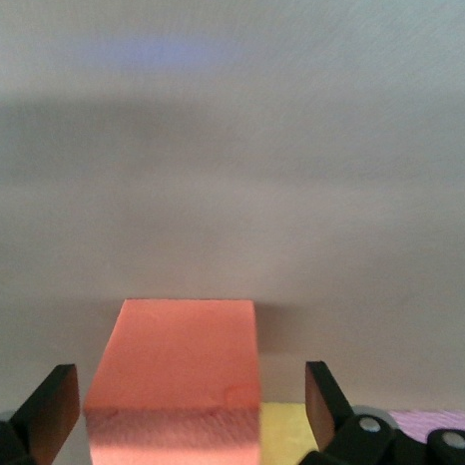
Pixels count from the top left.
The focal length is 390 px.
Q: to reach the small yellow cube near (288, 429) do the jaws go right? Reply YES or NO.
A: YES
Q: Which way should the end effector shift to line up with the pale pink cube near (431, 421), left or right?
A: right
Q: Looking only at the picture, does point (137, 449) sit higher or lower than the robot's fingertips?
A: lower
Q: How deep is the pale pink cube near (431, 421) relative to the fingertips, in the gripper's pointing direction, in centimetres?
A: 3.1
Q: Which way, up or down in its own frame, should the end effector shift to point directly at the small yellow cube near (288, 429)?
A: down
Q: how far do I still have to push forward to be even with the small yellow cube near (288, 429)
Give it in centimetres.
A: 2.0
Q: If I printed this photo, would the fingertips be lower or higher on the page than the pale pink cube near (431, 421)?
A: higher
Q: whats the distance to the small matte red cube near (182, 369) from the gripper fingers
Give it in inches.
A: 1.1
